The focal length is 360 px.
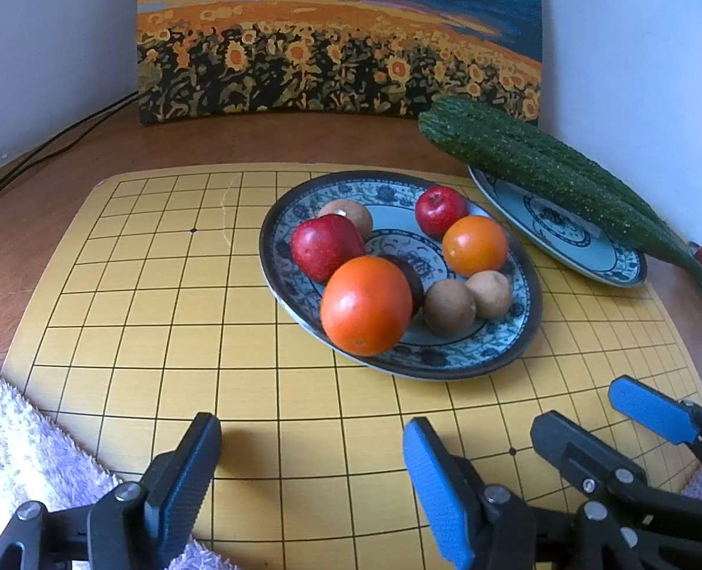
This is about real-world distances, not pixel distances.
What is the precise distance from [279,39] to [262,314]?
306 millimetres

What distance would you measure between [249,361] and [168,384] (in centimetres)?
3.5

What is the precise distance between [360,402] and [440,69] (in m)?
0.387

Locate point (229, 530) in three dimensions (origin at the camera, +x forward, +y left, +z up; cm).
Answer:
(9.1, 3.8, -7.9)

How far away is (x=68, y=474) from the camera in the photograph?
80 mm

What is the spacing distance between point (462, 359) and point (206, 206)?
0.168 meters

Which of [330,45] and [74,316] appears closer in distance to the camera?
[74,316]

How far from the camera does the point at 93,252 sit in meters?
0.166

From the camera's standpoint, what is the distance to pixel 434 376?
128 millimetres

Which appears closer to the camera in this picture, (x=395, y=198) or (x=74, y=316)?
(x=74, y=316)

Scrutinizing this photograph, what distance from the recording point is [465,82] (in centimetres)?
37.0

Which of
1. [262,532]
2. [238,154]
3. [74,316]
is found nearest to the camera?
[262,532]

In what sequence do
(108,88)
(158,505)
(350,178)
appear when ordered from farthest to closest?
1. (108,88)
2. (350,178)
3. (158,505)

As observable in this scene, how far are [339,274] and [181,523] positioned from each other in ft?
0.289

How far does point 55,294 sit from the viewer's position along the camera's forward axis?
5.61 inches

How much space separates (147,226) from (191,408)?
12.3cm

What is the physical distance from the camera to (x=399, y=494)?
4.31 inches

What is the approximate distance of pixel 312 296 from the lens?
6.16 inches

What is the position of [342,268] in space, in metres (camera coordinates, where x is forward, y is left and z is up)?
(0.121, 0.003, 0.005)

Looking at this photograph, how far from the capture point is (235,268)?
17.2cm

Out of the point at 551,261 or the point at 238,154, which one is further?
the point at 238,154

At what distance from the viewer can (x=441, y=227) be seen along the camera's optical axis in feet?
0.621

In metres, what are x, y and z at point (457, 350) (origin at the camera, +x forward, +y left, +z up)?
(0.150, -0.047, -0.028)
